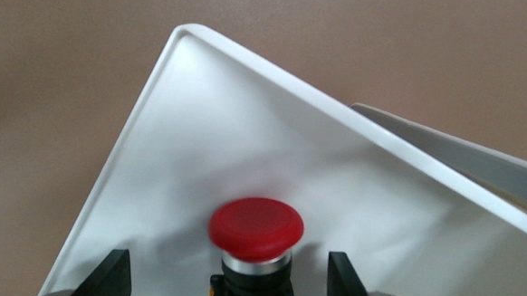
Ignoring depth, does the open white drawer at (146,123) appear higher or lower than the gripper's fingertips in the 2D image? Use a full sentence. In the 2D image, the open white drawer at (146,123) appears higher than the gripper's fingertips.
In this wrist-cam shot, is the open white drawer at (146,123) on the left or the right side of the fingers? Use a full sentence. The open white drawer at (146,123) is positioned to the gripper's left.
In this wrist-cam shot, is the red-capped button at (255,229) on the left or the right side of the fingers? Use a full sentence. The red-capped button at (255,229) is positioned to the gripper's right.
